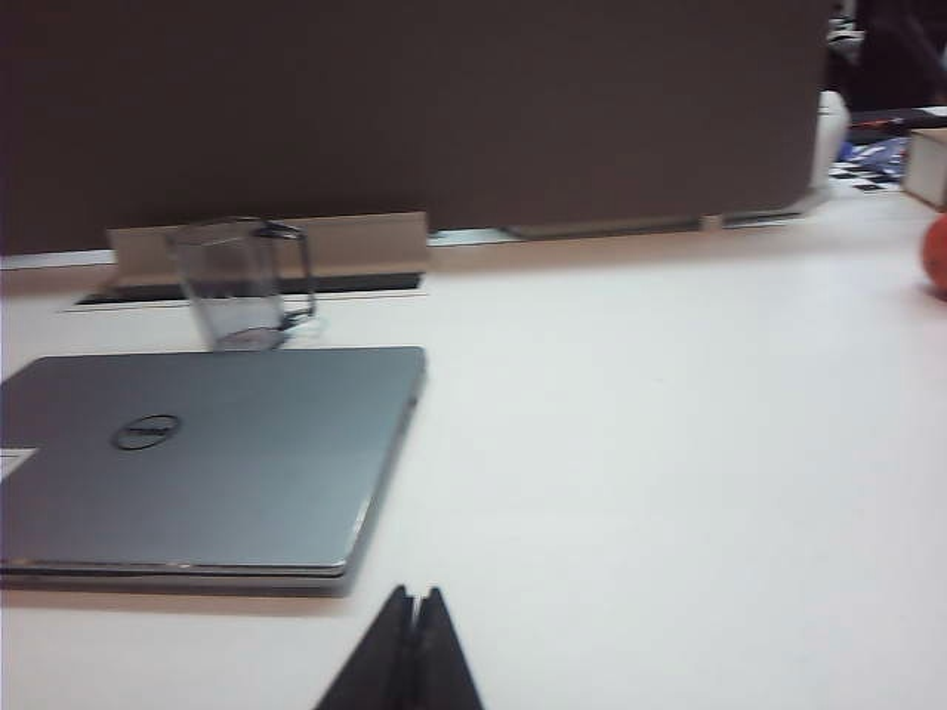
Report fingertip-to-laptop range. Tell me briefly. 13.3 inches from the fingertips.
